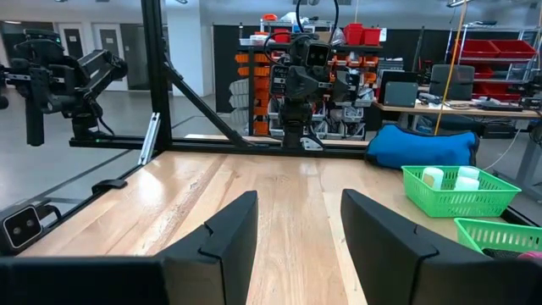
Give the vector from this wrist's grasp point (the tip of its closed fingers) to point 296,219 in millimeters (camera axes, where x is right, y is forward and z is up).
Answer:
(30, 345, -90)

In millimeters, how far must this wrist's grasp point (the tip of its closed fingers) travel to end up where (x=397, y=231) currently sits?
45

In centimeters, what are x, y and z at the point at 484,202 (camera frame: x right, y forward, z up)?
(35.1, 44.7, -8.0)

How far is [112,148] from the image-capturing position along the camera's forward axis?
31.18 inches

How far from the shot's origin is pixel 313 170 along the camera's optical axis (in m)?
0.661

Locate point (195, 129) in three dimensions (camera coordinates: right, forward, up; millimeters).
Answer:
(-982, 3470, 308)

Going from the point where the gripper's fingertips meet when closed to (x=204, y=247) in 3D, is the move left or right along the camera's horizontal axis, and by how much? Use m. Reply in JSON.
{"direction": "left", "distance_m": 0.026}

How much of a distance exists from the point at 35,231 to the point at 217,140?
0.479 metres

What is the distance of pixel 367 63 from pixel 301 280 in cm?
212.5

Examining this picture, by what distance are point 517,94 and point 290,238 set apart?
3607 mm

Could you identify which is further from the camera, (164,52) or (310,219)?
(164,52)

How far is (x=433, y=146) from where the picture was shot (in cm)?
61.4

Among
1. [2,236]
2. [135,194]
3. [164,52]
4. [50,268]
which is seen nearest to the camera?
[50,268]

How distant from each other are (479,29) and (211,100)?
13.951 ft

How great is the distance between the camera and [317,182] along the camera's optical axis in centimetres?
59.7

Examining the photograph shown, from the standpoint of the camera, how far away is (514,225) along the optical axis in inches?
13.67

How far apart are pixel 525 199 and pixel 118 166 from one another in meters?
3.055

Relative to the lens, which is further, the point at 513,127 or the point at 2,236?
the point at 513,127

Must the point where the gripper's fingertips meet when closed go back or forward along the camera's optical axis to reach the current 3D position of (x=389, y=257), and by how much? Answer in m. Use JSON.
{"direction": "back", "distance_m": 0.040}

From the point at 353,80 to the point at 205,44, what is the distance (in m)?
4.647

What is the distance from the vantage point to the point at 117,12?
4270mm

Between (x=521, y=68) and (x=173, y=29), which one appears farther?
(x=173, y=29)

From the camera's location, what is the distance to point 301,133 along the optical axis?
0.754 metres

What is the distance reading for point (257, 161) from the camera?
2.327 ft

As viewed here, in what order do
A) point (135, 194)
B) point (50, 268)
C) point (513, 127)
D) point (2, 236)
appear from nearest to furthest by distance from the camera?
1. point (50, 268)
2. point (2, 236)
3. point (135, 194)
4. point (513, 127)

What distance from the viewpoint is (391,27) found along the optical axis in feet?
13.563

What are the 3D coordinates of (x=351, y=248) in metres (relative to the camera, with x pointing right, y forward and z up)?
(0.027, 0.094, -0.033)
